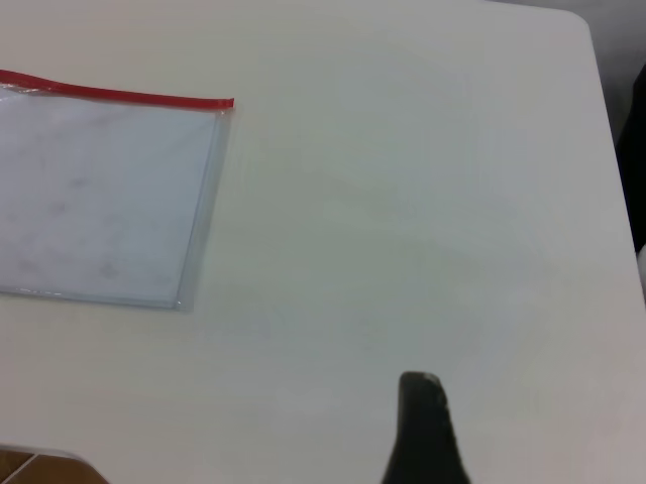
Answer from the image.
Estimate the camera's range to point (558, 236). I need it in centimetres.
56.0cm
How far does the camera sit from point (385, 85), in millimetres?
650mm
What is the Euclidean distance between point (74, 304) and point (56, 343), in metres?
0.035m
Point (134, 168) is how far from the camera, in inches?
22.7in
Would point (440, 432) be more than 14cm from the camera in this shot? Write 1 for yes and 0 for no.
0
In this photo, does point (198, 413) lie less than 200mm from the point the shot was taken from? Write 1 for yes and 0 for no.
0
